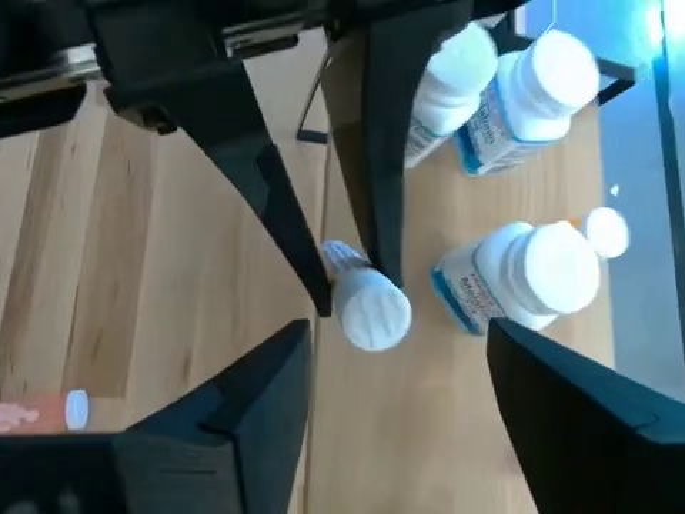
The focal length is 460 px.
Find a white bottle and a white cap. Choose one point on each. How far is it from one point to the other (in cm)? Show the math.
White bottle: at (543, 87), depth ≈ 22.1 cm
White cap: at (371, 301), depth ≈ 10.2 cm
Gap in the image plane ≈ 12.4 cm
Depth gap = 22.1 - 10.2 = 11.9 cm
Distance = √(gap in the image plane² + depth gap²) = √(12.4² + 11.9²) = 17.2 cm
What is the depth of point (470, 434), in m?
0.261
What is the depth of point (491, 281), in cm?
21.9
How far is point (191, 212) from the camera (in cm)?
38.2
